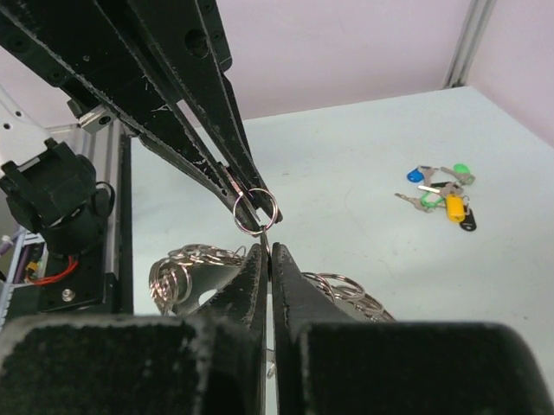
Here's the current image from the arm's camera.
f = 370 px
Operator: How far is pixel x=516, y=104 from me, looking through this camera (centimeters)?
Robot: 70.7
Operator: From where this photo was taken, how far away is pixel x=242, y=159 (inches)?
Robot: 5.7
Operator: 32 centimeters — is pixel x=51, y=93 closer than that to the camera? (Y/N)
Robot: N
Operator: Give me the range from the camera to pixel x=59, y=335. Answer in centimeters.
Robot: 3.3
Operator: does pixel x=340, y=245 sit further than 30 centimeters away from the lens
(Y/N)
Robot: Y
